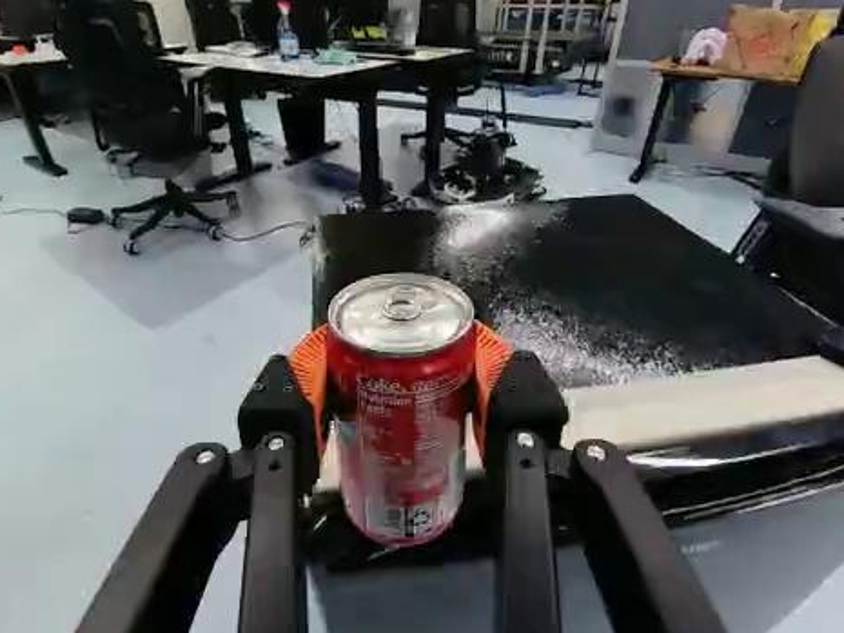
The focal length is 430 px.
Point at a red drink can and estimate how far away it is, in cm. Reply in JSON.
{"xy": [398, 327], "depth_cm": 15.0}
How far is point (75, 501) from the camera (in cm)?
103.7
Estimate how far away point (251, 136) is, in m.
3.764
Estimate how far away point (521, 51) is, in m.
5.337
